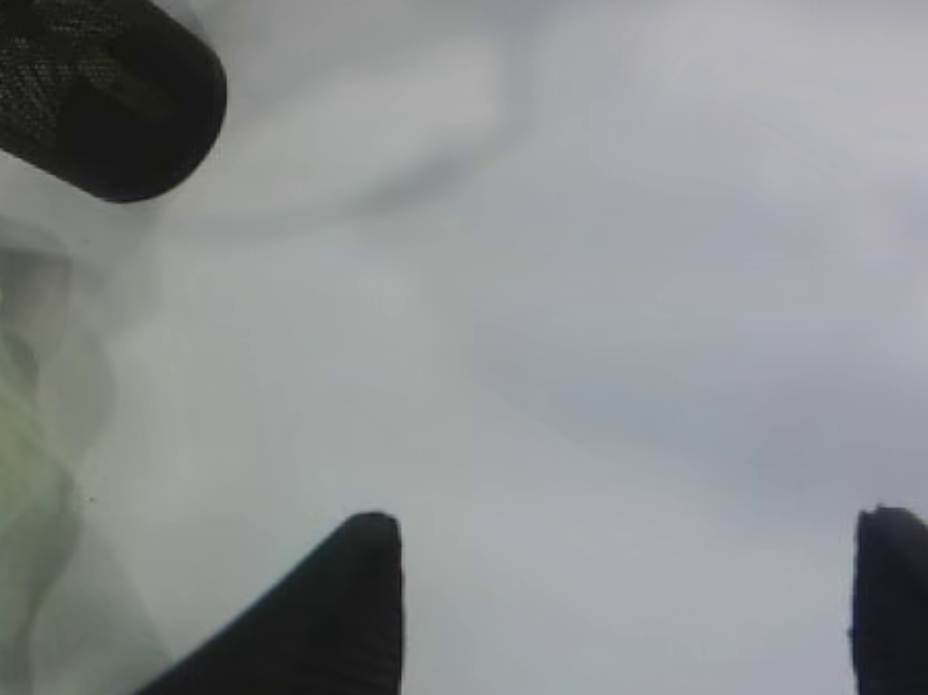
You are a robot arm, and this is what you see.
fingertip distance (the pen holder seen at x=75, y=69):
33.8 centimetres
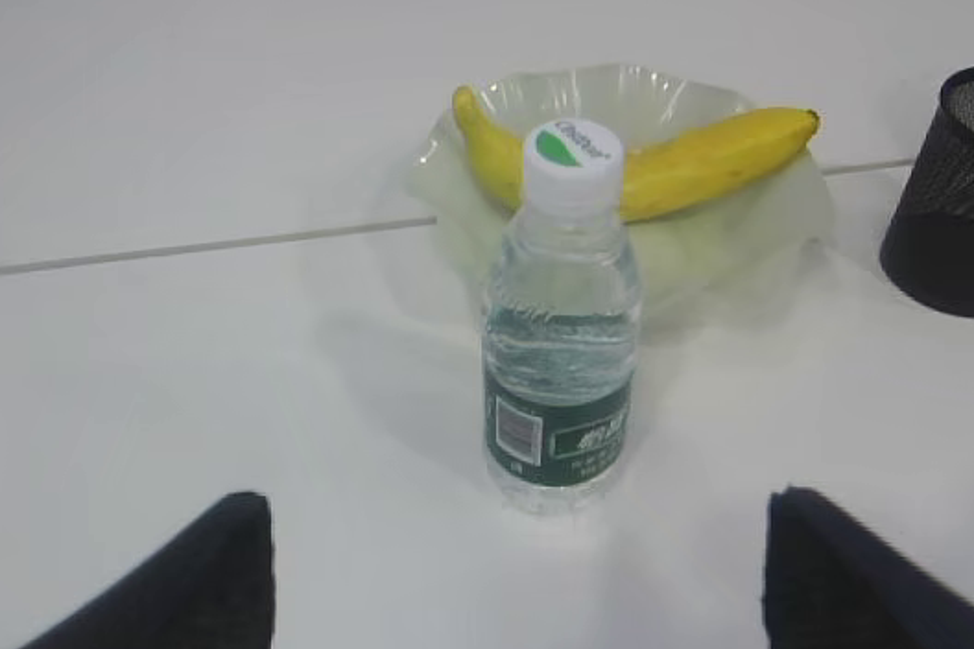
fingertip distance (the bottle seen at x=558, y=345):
19.6 centimetres
